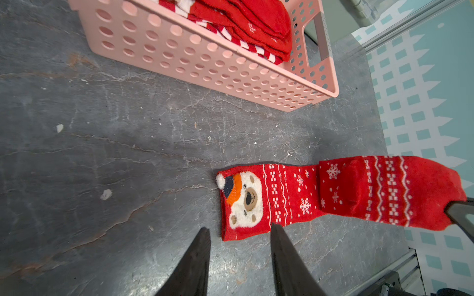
Q1. Is the pink perforated basket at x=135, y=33 leftward or rightward of the gripper?
A1. Left

Q2. Going by the picture from the wrist, should the gripper shift up or shift down to point at the pink perforated basket?
A2. Up

Q3. What's the approach-axis offset to the pink perforated basket from the fingertips (cm)?
A3. 8.7 cm

